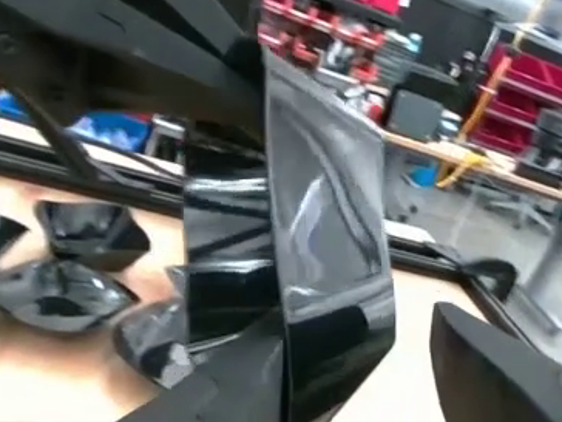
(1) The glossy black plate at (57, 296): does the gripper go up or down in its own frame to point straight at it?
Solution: down
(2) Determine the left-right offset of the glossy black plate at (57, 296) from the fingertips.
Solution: 195 mm left
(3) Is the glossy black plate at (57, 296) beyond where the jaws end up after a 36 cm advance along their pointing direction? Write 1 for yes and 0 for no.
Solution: 0
